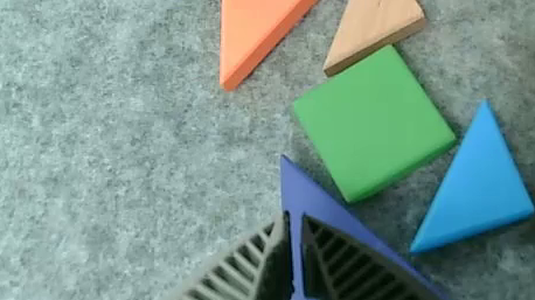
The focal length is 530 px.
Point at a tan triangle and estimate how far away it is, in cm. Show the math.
Pixel: (376, 11)
Endpoints: (347, 4), (417, 31)
Apparent span = √((417 - 347)² + (31 - 4)²) = 75 px
Actual span ≈ 2.3 cm
Distance from the camera = focal length × actual span / apparent span = 530 × 2.3 / 75 = 16.3 cm
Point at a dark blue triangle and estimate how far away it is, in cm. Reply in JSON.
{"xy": [307, 197], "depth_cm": 14.1}
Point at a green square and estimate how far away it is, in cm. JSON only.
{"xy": [374, 119], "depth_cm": 14.9}
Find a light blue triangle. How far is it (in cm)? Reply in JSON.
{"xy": [479, 180], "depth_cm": 13.7}
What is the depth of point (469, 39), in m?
0.165
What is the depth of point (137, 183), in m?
0.165
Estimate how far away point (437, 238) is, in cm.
13.6
